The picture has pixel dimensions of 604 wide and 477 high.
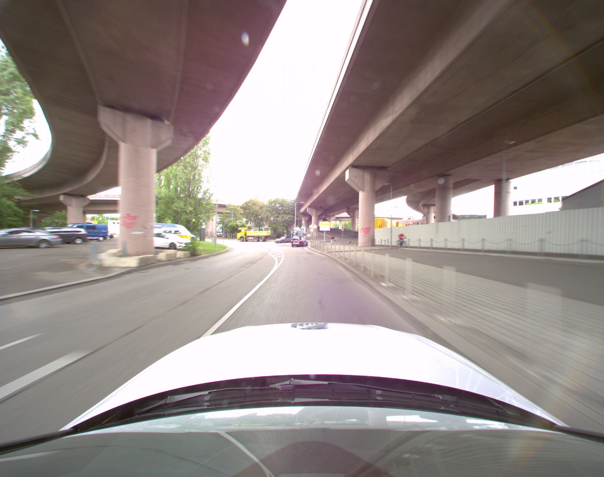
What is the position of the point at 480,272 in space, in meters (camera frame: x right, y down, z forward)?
(6.45, 1.28, 8.36)

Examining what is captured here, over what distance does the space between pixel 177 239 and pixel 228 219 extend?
2078 inches

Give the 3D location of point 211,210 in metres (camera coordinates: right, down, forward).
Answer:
(-22.18, -6.01, 52.59)

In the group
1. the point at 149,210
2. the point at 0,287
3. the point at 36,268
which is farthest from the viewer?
the point at 149,210

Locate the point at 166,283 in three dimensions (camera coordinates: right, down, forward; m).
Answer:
(-4.83, 1.56, 7.78)

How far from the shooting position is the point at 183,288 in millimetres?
6847

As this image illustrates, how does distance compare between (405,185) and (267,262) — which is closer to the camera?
(267,262)

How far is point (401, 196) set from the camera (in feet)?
170

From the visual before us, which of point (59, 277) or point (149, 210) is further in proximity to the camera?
point (149, 210)

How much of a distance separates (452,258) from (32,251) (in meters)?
26.3

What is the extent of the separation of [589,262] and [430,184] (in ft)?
106

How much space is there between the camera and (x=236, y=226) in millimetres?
68432

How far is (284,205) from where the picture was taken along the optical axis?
60542 mm

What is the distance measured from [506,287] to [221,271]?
33.8ft

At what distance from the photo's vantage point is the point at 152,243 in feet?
51.6

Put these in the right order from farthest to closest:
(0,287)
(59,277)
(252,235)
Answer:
(252,235) > (59,277) > (0,287)

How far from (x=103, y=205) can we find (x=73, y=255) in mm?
71004

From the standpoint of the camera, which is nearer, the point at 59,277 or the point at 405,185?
the point at 59,277

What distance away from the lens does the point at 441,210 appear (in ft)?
102

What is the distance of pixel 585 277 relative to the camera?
6.79m

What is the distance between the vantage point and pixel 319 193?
50927 millimetres

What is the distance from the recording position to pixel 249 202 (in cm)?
6109

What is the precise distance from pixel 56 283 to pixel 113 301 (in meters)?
3.92
